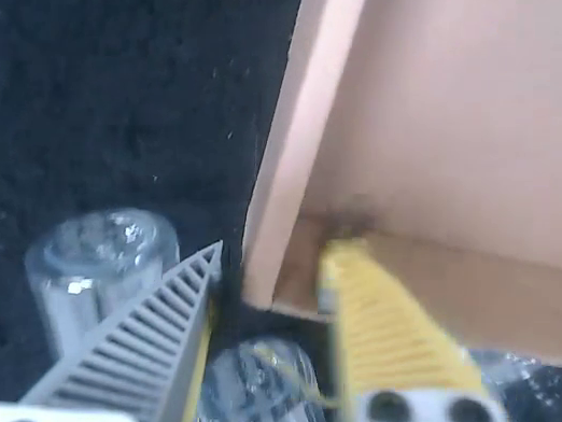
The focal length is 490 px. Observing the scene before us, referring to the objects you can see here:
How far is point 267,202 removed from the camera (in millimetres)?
110

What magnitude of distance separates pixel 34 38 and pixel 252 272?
0.096 meters

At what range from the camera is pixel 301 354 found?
173 millimetres

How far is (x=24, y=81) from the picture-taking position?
147 mm

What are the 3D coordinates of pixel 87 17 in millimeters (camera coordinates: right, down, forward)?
(-56, -56, 140)

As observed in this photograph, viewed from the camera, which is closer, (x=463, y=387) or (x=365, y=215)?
(x=463, y=387)

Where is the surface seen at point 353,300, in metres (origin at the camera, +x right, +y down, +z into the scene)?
(0.016, 0.020, 0.109)

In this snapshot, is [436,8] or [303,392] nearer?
[436,8]

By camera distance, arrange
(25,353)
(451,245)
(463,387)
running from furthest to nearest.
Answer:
(25,353) → (451,245) → (463,387)

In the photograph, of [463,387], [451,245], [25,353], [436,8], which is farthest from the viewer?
[25,353]

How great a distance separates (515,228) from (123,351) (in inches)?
4.92

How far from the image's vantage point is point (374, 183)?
0.149 metres

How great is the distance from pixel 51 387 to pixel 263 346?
0.319 feet

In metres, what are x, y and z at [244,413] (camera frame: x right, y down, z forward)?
(-0.012, 0.067, 0.164)

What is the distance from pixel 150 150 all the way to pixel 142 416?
9.5 cm

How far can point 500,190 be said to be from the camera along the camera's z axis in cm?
15.2

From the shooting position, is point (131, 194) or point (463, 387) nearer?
point (463, 387)

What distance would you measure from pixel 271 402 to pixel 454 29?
5.07 inches

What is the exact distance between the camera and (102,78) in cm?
14.7

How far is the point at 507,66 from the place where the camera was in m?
0.144

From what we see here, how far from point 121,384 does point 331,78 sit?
6.9 cm

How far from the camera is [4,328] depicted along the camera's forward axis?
18.6cm

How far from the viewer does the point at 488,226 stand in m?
0.157
